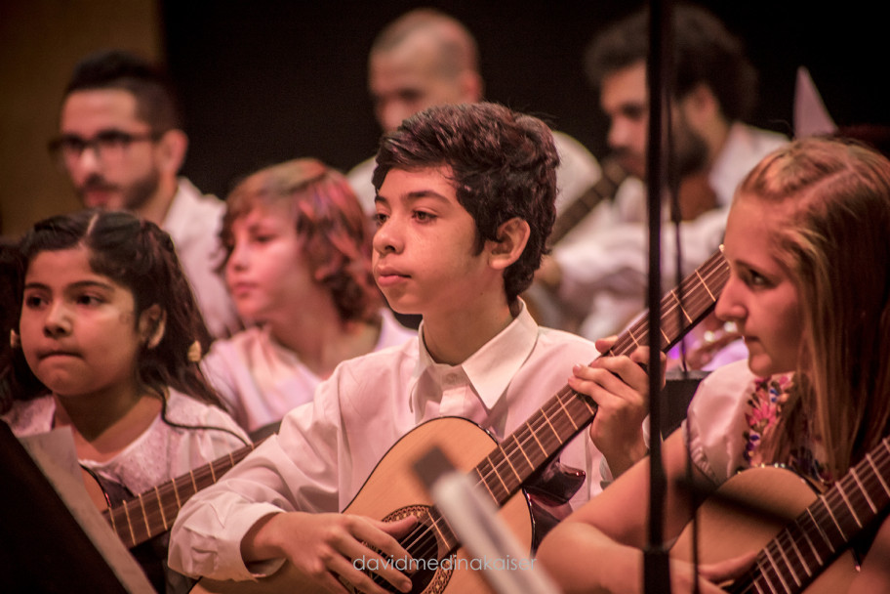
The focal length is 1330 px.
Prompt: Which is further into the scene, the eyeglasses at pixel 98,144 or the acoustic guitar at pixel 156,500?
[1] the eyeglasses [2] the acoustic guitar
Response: [1]

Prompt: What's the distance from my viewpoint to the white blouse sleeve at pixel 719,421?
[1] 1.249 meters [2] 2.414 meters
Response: [1]

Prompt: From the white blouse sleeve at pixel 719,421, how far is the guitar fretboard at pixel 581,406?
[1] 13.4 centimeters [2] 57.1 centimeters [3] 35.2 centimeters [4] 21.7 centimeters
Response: [1]

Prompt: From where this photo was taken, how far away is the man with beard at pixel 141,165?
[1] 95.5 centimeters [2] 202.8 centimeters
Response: [2]

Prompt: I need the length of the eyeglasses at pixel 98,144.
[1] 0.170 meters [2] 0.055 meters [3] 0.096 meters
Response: [1]

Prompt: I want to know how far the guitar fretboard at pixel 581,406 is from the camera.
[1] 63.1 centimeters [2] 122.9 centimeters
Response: [2]

